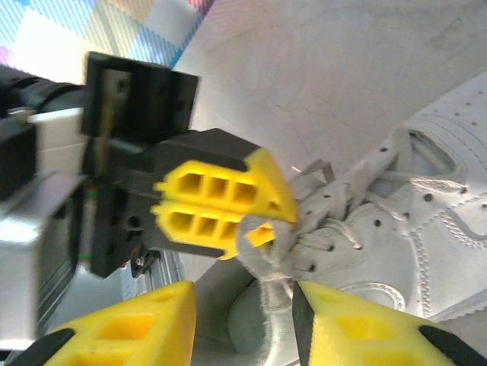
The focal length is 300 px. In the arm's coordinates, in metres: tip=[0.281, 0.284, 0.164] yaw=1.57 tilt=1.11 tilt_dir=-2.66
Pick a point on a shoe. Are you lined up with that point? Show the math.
Shoe: pixel (393, 234)
Spot straight below the gripper: (405, 312)
Offset right in the image ≈ 0.023 m, ignoring height (the point only appears left of the landing spot because of the viewpoint)
Offset up in the image ≈ 0.032 m
Image right, in the arm's axes = (cos(yaw), sin(yaw)) = (cos(1.57), sin(1.57)) = (0.001, 1.000)
Image up, in the arm's axes = (-sin(yaw), cos(yaw)) = (-1.000, 0.001)
Move = offset right × image right + offset up × image up = 0.023 × (0.001, 1.000) + 0.032 × (-1.000, 0.001) = (-0.032, 0.023) m
Goal = tip + move = (0.281, 0.284) + (-0.032, 0.023) = (0.249, 0.307) m
Distance to move = √((-0.032)² + 0.023²) = 0.039 m
Lined up (within 0.02 m)? 0.039 ≥ 0.02, so no
